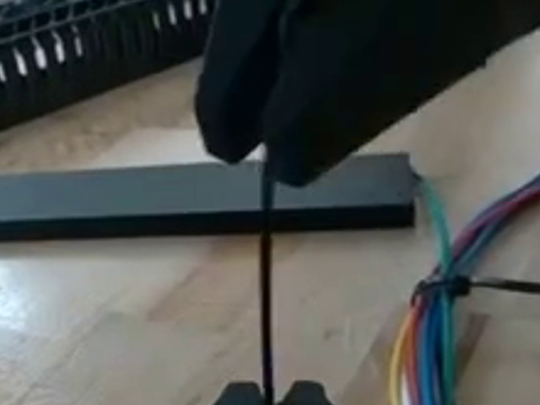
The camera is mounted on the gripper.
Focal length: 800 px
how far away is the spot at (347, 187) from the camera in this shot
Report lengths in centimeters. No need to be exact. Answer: Around 31 centimeters
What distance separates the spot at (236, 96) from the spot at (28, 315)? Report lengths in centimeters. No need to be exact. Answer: Around 20 centimeters
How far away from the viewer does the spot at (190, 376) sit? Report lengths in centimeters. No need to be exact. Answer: Around 22 centimeters
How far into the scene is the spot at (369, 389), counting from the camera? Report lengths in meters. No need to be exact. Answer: Around 0.21 meters
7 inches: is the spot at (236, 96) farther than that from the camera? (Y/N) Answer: N
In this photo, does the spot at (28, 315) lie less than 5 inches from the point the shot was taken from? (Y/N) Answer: N
